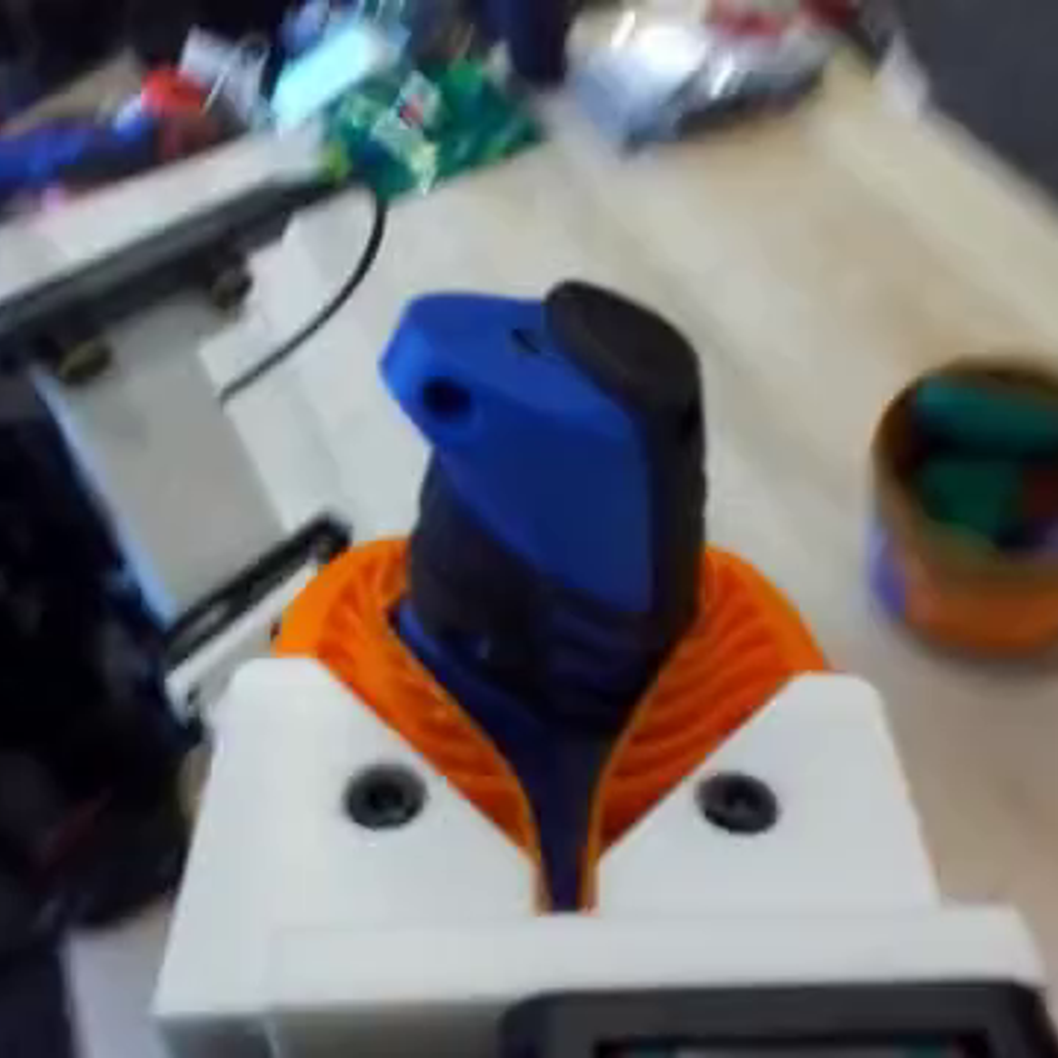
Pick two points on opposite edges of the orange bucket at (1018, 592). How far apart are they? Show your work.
Real size ≈ 15.9 cm
Opposite edges: (1019, 360), (1019, 656)
Apparent size = 656 - 360 = 296 px
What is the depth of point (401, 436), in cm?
73.9
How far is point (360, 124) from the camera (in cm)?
96.2
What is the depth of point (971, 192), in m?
0.841
